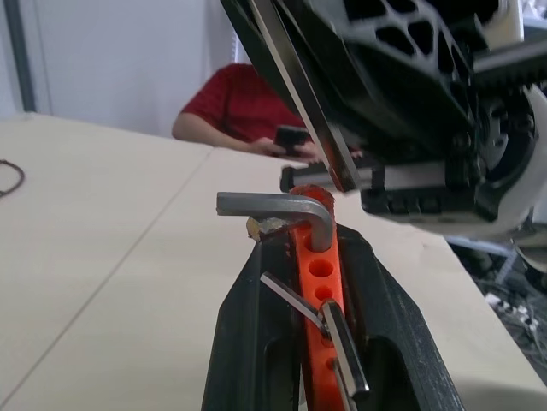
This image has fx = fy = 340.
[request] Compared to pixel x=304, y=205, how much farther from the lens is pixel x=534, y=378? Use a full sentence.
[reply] Taking pixel x=304, y=205 as the reference, pixel x=534, y=378 is farther away by 20.5 cm.
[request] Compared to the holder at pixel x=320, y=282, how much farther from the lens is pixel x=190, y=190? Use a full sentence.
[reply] Taking the holder at pixel x=320, y=282 as the reference, pixel x=190, y=190 is farther away by 41.1 cm.
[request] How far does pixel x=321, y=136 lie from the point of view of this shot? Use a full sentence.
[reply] Pixel x=321, y=136 lies at roughly 7.8 cm from the camera.
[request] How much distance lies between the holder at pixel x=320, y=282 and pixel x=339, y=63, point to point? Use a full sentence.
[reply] The Euclidean distance from the holder at pixel x=320, y=282 to pixel x=339, y=63 measures 4.3 cm.
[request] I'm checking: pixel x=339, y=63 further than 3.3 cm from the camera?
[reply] yes
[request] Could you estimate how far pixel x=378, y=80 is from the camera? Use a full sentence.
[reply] The scene depth at pixel x=378, y=80 is 6.8 cm.
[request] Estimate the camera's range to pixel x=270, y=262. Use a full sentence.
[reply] The depth of pixel x=270, y=262 is 7.3 cm.
